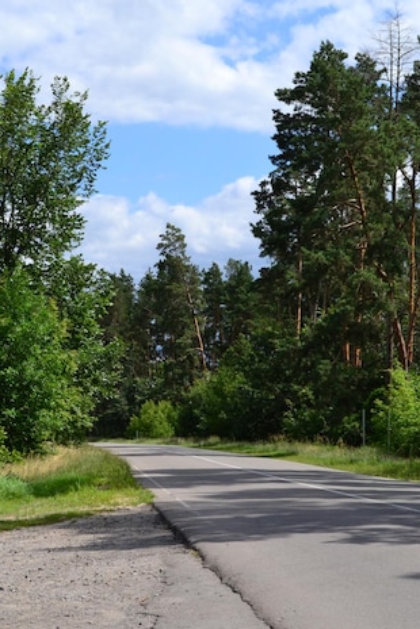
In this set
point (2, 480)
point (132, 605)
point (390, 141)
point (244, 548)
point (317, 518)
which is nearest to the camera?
point (132, 605)

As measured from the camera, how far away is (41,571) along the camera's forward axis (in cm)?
1203

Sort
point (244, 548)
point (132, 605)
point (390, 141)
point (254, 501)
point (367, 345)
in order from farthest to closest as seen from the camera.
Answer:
point (367, 345) > point (390, 141) > point (254, 501) > point (244, 548) > point (132, 605)

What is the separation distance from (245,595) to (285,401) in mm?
53255

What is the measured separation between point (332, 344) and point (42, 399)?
2011cm

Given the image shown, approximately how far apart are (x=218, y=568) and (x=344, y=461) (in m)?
25.9

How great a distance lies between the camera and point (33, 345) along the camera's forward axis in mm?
33167

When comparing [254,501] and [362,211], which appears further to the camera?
[362,211]

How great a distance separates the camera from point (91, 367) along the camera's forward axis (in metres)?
43.4

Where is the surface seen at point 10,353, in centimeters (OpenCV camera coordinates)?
(-673, 132, 3309)

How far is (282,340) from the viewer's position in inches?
2296

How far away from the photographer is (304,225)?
47321 mm

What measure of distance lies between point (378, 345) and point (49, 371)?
24.9m

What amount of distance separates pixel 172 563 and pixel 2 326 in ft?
73.0

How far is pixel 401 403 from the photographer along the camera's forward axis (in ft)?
121

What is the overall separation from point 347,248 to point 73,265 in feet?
44.9

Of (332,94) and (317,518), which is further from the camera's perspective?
(332,94)

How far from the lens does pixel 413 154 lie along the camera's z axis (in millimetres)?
45258

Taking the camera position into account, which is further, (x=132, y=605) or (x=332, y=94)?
(x=332, y=94)

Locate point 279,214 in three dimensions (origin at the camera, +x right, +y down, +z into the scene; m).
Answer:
(3.98, -5.71, 56.41)

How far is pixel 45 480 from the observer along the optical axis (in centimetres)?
2733

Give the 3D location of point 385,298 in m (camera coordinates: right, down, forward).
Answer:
(8.10, -0.75, 45.66)

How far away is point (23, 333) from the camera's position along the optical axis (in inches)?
1300
